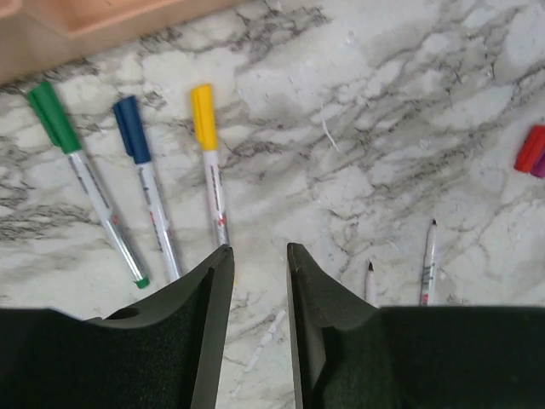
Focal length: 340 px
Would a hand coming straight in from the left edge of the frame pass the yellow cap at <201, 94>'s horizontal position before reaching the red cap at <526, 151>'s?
yes
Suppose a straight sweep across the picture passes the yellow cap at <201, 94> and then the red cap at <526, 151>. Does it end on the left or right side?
right
